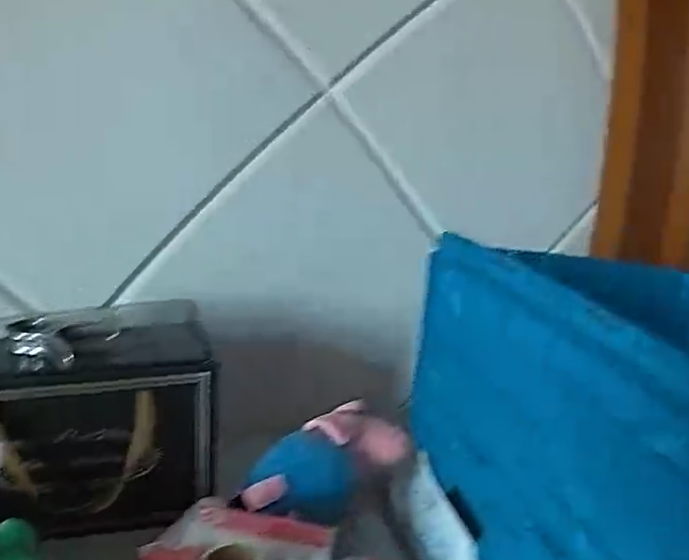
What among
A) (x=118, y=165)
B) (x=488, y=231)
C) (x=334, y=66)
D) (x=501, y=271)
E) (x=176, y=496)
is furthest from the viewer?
(x=488, y=231)

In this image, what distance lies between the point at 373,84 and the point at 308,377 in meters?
0.40

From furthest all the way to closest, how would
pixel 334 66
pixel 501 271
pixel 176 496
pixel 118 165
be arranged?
pixel 334 66 → pixel 118 165 → pixel 176 496 → pixel 501 271

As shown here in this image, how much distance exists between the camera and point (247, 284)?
752 mm

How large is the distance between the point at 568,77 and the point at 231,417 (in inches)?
29.04

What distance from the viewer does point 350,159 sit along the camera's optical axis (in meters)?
0.78

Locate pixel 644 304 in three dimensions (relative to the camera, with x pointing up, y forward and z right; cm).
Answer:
(-1.1, 71.5, 37.2)

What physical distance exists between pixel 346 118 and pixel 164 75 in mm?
228

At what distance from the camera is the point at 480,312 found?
0.50 meters

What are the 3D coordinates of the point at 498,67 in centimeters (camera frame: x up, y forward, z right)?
(31.7, 85.7, 22.5)

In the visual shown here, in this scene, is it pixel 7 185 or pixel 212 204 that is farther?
pixel 212 204

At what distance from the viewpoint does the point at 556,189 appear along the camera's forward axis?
38.17 inches

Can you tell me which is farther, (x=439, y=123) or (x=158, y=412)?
(x=439, y=123)

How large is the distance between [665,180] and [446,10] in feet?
1.47

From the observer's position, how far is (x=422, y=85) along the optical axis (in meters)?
0.80

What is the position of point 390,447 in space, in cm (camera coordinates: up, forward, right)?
(-17.7, 64.7, 5.0)

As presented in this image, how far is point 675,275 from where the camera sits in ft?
2.41

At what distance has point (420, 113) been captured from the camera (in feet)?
2.66

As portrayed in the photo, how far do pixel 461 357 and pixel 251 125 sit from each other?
0.36m

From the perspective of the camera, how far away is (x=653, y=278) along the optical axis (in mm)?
716

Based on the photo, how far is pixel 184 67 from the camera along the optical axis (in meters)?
0.65

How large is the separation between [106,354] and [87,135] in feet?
0.82

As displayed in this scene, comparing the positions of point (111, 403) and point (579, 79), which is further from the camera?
point (579, 79)
